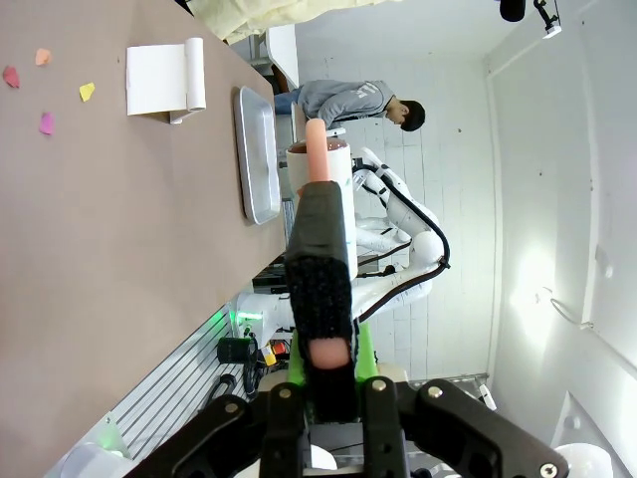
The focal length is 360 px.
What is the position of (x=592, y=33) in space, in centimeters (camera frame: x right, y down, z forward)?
(158.1, -132.6, 138.6)

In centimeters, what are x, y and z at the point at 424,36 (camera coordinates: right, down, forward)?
(98.1, -218.7, 300.3)

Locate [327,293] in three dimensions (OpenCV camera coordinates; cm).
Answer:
(0.1, 1.0, 10.2)

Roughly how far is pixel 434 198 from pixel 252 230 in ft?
11.38

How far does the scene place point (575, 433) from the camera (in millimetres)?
1884

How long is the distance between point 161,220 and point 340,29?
341.0 cm

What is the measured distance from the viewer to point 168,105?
434mm

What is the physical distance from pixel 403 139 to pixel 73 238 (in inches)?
160.81

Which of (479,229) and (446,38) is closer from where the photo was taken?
(446,38)

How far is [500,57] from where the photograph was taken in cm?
300.2

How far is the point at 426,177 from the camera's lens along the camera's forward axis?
3998 millimetres

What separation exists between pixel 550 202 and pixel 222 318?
2.61 metres

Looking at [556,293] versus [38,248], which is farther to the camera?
[556,293]

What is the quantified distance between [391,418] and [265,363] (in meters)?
1.21

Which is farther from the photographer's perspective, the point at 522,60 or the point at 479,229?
the point at 479,229

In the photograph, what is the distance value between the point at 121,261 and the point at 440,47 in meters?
3.88

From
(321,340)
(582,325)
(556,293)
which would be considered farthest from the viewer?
(556,293)

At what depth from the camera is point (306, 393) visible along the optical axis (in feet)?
0.36

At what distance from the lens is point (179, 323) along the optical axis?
0.55 meters

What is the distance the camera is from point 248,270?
891 mm

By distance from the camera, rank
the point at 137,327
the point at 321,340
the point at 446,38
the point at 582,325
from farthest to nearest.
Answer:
1. the point at 446,38
2. the point at 582,325
3. the point at 137,327
4. the point at 321,340

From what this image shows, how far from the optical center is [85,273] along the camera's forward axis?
0.34m

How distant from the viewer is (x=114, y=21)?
1.137ft
